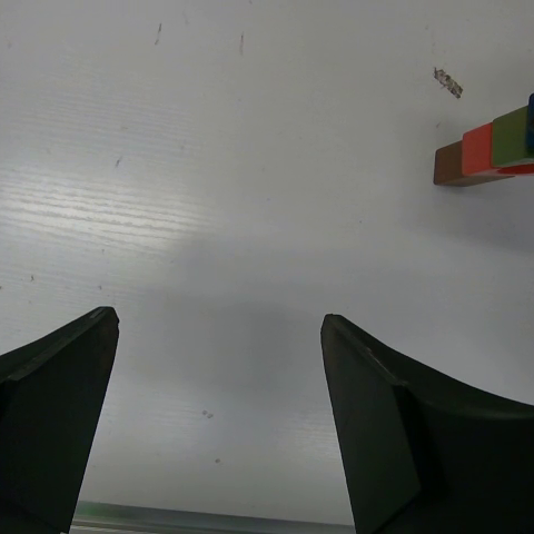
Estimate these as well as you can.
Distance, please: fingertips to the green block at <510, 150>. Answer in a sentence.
The Euclidean distance from the gripper fingertips to the green block at <510, 150> is 0.223 m.
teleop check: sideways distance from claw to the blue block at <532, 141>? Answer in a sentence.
The lateral shift required before the jaws line up with the blue block at <532, 141> is 0.173 m right.
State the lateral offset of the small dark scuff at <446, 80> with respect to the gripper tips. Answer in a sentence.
Compared with the fingertips, the small dark scuff at <446, 80> sits off to the side by 0.180 m right.
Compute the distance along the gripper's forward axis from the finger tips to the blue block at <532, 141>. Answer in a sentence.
The approach-axis offset between the TCP and the blue block at <532, 141> is 0.130 m.
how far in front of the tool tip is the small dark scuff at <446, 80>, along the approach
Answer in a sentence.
Along the tool axis, the small dark scuff at <446, 80> sits beyond the tool tip by 0.272 m.
